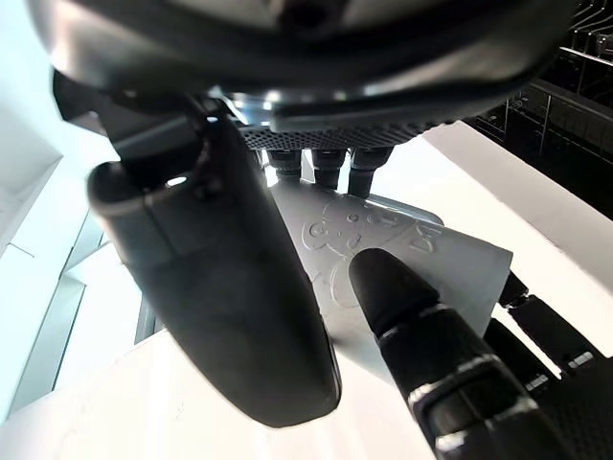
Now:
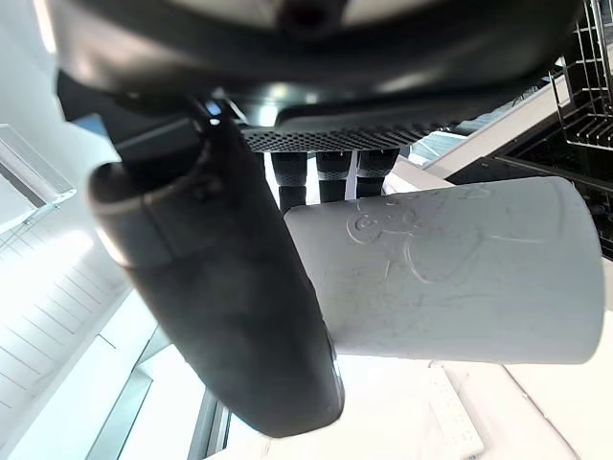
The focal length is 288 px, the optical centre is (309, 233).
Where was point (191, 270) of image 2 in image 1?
on the gripper
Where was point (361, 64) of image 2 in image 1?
on the gripper
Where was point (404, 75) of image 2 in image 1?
on the gripper
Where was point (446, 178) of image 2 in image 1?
hidden
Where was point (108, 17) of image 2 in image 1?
on the gripper
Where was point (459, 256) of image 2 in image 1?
hidden
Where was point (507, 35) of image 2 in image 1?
on the gripper
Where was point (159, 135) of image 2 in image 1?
on the gripper
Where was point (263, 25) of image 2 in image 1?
on the gripper
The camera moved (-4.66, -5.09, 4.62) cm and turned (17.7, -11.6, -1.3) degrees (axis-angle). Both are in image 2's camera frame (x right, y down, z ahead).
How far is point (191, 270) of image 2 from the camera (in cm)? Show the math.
In image 1: it moves with the camera, so can't triangulate
Depth ≈ 5.3 cm
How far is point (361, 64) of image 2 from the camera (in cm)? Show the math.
In image 1: it moves with the camera, so can't triangulate
Depth ≈ 4.4 cm
